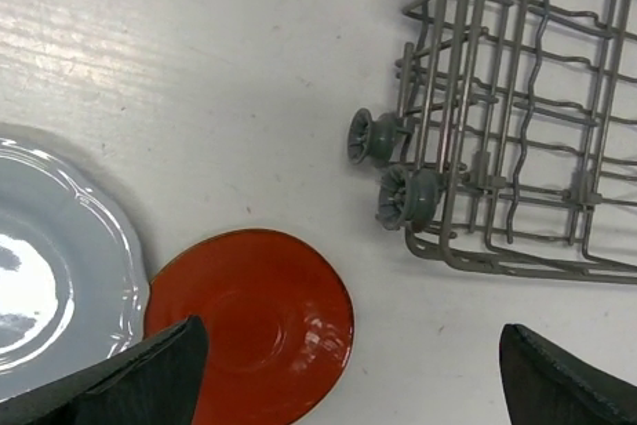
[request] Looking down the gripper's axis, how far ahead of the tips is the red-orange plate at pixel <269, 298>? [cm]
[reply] 9.8 cm
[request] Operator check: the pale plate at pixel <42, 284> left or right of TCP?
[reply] Left
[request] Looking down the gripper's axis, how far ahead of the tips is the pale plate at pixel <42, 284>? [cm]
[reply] 8.2 cm
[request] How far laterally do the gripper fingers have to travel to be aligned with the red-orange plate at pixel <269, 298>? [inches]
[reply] 2.1 in left
